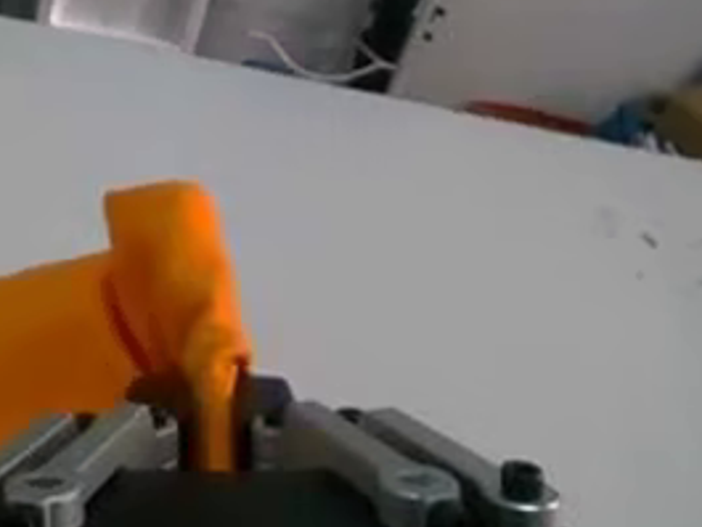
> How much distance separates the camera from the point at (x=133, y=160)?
approx. 43.5 cm
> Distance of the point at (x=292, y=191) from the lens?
approx. 47.1 cm
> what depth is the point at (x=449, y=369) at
approx. 39.4 cm
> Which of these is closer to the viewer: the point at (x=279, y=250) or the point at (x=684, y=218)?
the point at (x=279, y=250)
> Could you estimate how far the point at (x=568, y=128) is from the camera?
approx. 229.5 cm
